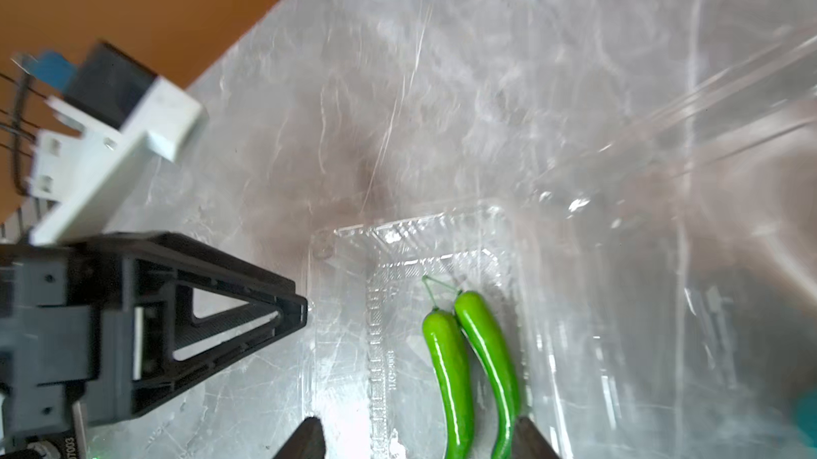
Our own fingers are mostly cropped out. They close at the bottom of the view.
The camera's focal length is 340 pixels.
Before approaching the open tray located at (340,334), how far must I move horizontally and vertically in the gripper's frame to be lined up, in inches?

left 2.3 in, down 3.2 in

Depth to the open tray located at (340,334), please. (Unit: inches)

10.0 in

